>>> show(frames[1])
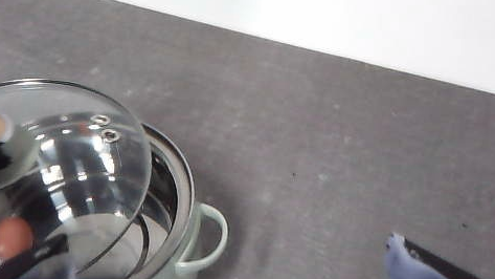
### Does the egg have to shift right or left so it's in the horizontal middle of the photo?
Right

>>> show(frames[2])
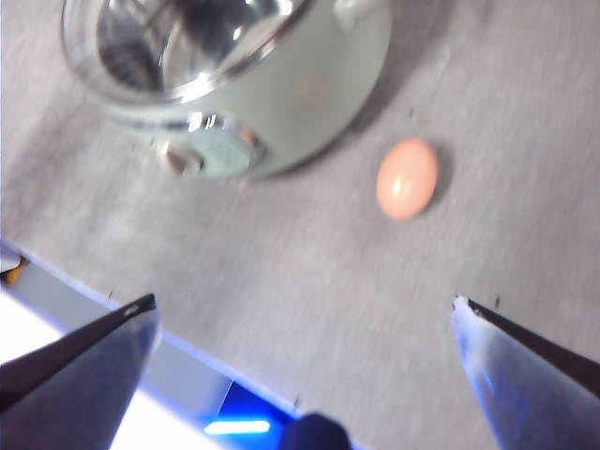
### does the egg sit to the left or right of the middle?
Right

